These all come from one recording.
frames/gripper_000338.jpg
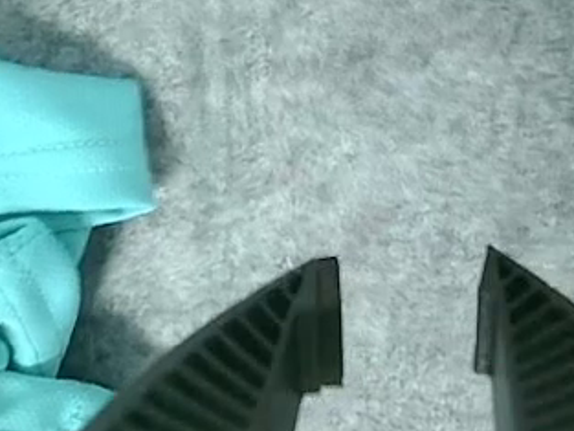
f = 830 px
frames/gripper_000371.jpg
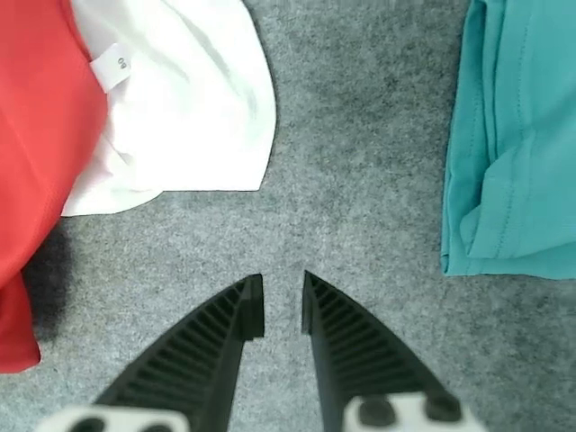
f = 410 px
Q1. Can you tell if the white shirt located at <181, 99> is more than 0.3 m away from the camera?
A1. no

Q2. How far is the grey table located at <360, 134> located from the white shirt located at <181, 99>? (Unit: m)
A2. 0.089

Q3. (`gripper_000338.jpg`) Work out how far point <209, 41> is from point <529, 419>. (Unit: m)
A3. 0.149

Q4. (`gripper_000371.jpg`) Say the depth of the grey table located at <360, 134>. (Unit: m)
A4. 0.206

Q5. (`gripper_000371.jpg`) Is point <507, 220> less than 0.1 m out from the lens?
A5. no

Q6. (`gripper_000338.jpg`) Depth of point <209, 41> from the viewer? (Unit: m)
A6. 0.217

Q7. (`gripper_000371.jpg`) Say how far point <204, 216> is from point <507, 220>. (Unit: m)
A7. 0.149

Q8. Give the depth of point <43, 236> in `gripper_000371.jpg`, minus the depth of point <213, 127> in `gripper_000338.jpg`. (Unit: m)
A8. -0.047

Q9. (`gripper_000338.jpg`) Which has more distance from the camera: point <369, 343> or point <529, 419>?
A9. point <369, 343>

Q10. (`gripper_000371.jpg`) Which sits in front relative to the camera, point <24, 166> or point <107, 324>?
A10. point <24, 166>

